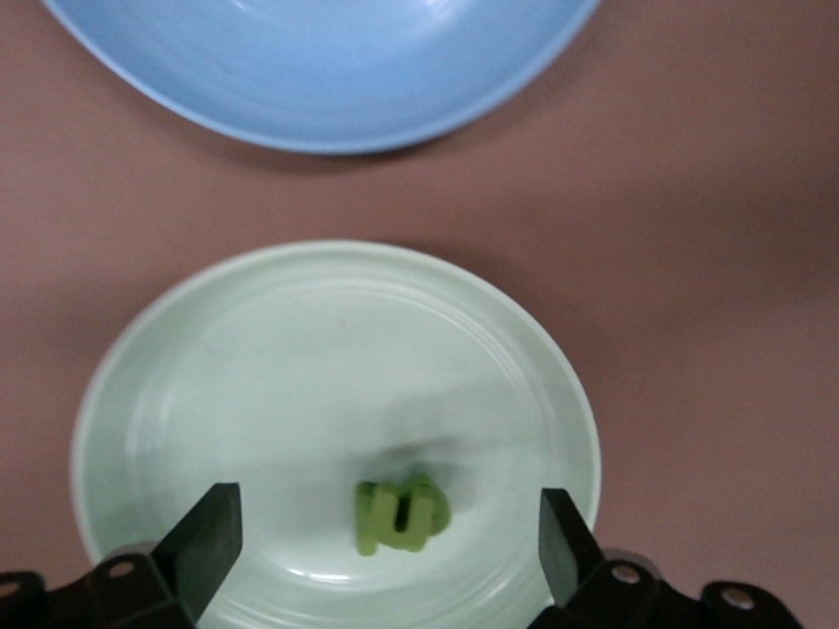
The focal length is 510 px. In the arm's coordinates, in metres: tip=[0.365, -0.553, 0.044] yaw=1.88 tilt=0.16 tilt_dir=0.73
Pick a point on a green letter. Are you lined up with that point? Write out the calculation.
Green letter: pixel (400, 514)
Where the gripper would land: (390, 445)
Error right in the picture ≈ 0.003 m
Error up in the picture ≈ -0.025 m
Picture right, in the arm's axes = (cos(yaw), sin(yaw)) = (cos(1.88), sin(1.88)) = (-0.304, 0.953)
Picture up, in the arm's axes = (-sin(yaw), cos(yaw)) = (-0.953, -0.304)
Move = error right × picture right + error up × picture up = 0.003 × (-0.304, 0.953) + (-0.025) × (-0.953, -0.304) = (0.023, 0.010) m
Target = tip + move = (0.365, -0.553) + (0.023, 0.010) = (0.388, -0.543) m
Length of the move = √(0.023² + 0.010²) = 0.025 m
Lined up (within 0.02 m)? 0.025 ≥ 0.02, so no
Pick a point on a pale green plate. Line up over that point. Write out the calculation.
Pale green plate: pixel (261, 380)
Where the gripper would land: (390, 445)
Error right in the picture ≈ -0.050 m
Error up in the picture ≈ 0.030 m
Picture right, in the arm's axes = (cos(yaw), sin(yaw)) = (cos(1.88), sin(1.88)) = (-0.304, 0.953)
Picture up, in the arm's axes = (-sin(yaw), cos(yaw)) = (-0.953, -0.304)
Move = error right × picture right + error up × picture up = -0.050 × (-0.304, 0.953) + 0.030 × (-0.953, -0.304) = (-0.013, -0.057) m
Target = tip + move = (0.365, -0.553) + (-0.013, -0.057) = (0.352, -0.610) m
Length of the move = √((-0.013)² + (-0.057)²) = 0.058 m
Lined up to begin with (within 0.02 m)? 0.058 ≥ 0.02, so no
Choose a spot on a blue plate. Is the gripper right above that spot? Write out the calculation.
Blue plate: pixel (327, 80)
Where the gripper would land: (390, 445)
Error right in the picture ≈ -0.016 m
Error up in the picture ≈ 0.136 m
Picture right, in the arm's axes = (cos(yaw), sin(yaw)) = (cos(1.88), sin(1.88)) = (-0.304, 0.953)
Picture up, in the arm's axes = (-sin(yaw), cos(yaw)) = (-0.953, -0.304)
Move = error right × picture right + error up × picture up = -0.016 × (-0.304, 0.953) + 0.136 × (-0.953, -0.304) = (-0.125, -0.057) m
Target = tip + move = (0.365, -0.553) + (-0.125, -0.057) = (0.240, -0.610) m
Length of the move = √((-0.125)² + (-0.057)²) = 0.137 m
Lined up (within 0.02 m)? 0.137 ≥ 0.02, so no
